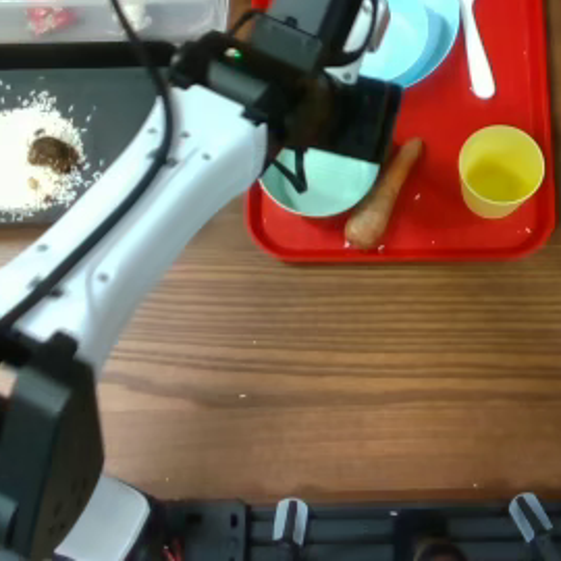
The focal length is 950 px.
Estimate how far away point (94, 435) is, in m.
0.454
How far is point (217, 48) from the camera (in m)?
0.567
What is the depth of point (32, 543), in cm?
44.0
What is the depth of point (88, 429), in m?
0.442
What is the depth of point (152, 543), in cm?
69.3
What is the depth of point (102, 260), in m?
0.461
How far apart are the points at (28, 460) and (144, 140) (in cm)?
17.6
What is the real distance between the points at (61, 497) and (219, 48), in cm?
26.4
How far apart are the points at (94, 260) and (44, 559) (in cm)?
14.9
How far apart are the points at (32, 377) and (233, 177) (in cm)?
16.9
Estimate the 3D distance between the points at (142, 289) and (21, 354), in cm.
6.7
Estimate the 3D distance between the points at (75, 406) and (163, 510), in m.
0.334
